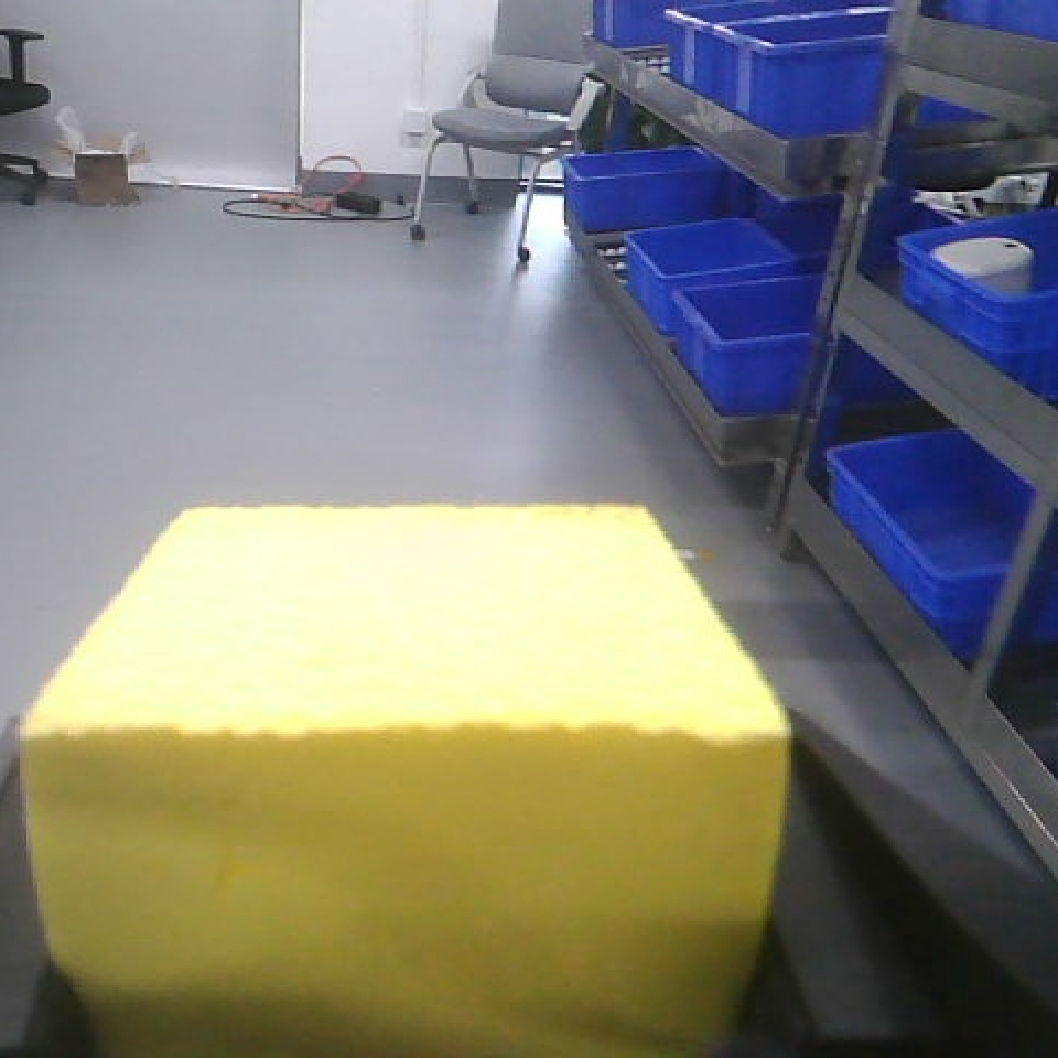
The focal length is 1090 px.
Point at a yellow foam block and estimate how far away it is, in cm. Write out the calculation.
Position in the image: (404, 664)
Edge pixels: (23, 781), (785, 781)
Apparent size = 785 - 23 = 762 px
Actual size ≈ 5.3 cm
Distance = focal length · actual size / apparent size = 1090 · 5.3 / 762 = 7.6 cm
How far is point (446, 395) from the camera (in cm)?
271.7
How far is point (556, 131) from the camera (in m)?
3.690
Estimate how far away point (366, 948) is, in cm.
8.1
